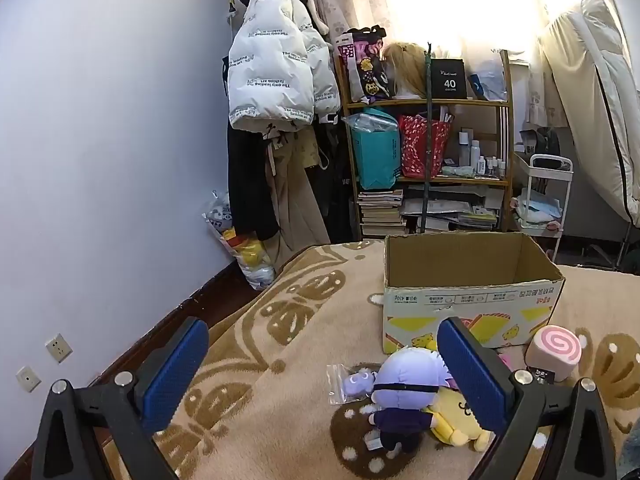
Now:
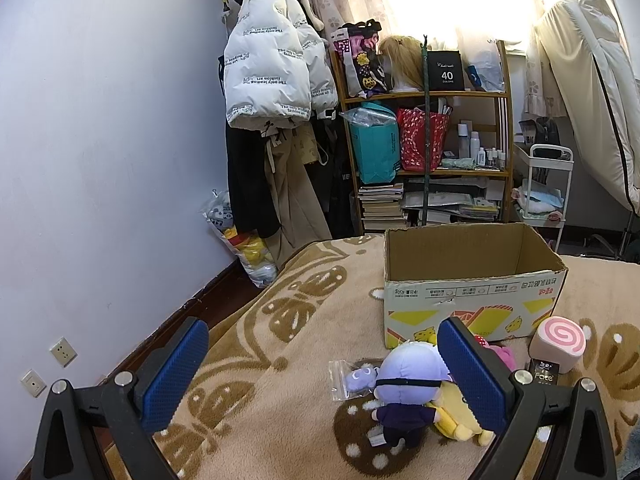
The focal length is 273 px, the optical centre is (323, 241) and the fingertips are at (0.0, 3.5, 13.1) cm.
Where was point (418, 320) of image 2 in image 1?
[416, 326]
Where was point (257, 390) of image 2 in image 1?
[255, 392]
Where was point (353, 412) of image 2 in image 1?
[350, 415]
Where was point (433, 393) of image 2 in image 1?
[430, 398]
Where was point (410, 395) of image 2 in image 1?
[408, 400]
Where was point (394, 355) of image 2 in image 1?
[393, 360]
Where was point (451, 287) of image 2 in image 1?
[450, 294]
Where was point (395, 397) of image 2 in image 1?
[393, 401]
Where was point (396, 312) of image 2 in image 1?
[395, 317]
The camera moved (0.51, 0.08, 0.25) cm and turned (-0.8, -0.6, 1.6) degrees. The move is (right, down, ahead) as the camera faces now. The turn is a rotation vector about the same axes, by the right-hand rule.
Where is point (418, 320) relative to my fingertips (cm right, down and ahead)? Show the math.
In image 1: (416, 326)
Lens distortion: small
With the camera's turn undone = (416, 326) rotated by (0.8, 0.6, -1.6) degrees = (421, 319)
Parallax in x = 421 - 418 = 3 px, too small to triangulate
Depth by eye ~ 30.5 cm
Right of the camera ~ 11.4 cm
Down from the camera ~ 9.6 cm
From the fingertips = (right, down, depth) - fingertips = (11.4, 9.6, 30.5) - (0.0, 3.5, 13.1) = (11.4, 6.1, 17.4) cm
If I closed now, would that point be between the fingertips? no
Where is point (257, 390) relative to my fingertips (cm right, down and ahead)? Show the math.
In image 1: (255, 392)
Lens distortion: too large to triangulate
Depth by eye ~ 31.1 cm
Right of the camera ~ -8.6 cm
Down from the camera ~ 19.6 cm
From the fingertips = (right, down, depth) - fingertips = (-8.6, 19.6, 31.1) - (0.0, 3.5, 13.1) = (-8.6, 16.1, 18.0) cm
If I closed now, would that point be between the fingertips? no
